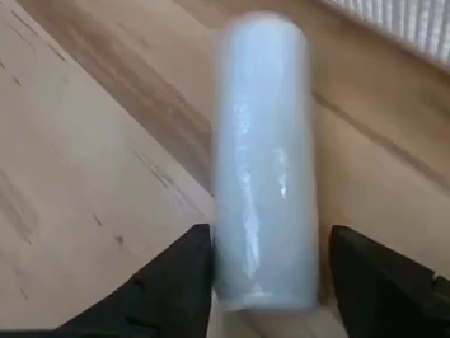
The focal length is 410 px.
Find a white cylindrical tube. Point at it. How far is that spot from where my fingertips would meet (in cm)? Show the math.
Where the fingertips would meet: at (277, 241), depth ≈ 10.9 cm
White cylindrical tube: at (263, 215), depth ≈ 10.1 cm
Ahead = object depth − fingertip depth = 10.1 − 10.9 = -0.8 cm
Right of the fingertips ≈ -0.4 cm
Down from the fingertips ≈ -0.8 cm
Total distance = √(ahead² + right² + down²) = √((-0.8)² + (-0.4)² + (-0.8)²) = 1.2 cm
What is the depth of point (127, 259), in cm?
12.8
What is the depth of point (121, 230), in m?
0.133
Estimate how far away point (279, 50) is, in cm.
11.3
